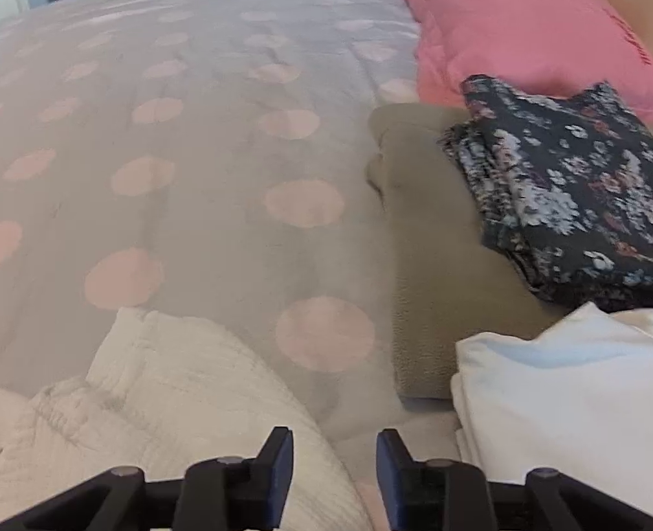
### Please report the distance between the lens and the pink pillow near [527, 18].
[A] 957 millimetres
[B] 643 millimetres
[C] 1425 millimetres
[D] 432 millimetres
[B]

### What is the distance between the camera and the spot at [290, 74]?
[A] 1185 millimetres
[B] 378 millimetres
[C] 669 millimetres
[D] 213 millimetres
[C]

### What is the Euclidean distance between the spot at [618, 367] and the pink pillow near [527, 18]?
[A] 1457 millimetres
[B] 956 millimetres
[C] 627 millimetres
[C]

### I want to know how far the spot at [297, 329] is from the camera.
[A] 366 millimetres
[B] 255 millimetres
[C] 125 millimetres
[D] 178 millimetres
[A]

### I want to know how far the spot at [297, 329] is from the spot at [397, 316].
[A] 168 millimetres
[B] 46 millimetres
[C] 324 millimetres
[D] 88 millimetres
[D]

